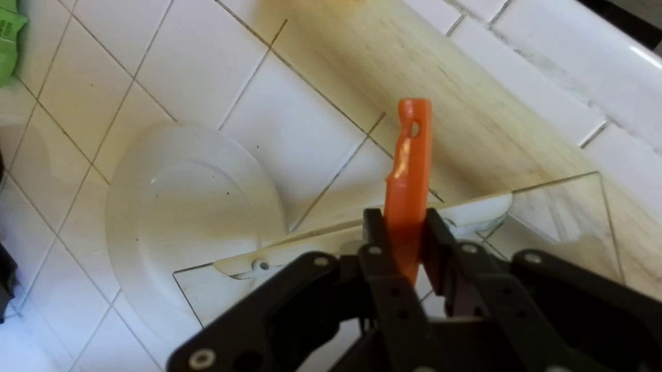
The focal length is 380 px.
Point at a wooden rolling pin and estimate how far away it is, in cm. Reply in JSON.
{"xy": [465, 104], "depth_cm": 20.5}
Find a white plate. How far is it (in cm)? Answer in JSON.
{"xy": [124, 243], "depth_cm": 37.9}
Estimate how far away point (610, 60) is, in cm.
22.7
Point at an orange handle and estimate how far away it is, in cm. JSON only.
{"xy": [410, 150], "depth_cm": 15.7}
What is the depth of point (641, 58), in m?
0.22
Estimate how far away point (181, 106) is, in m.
0.36
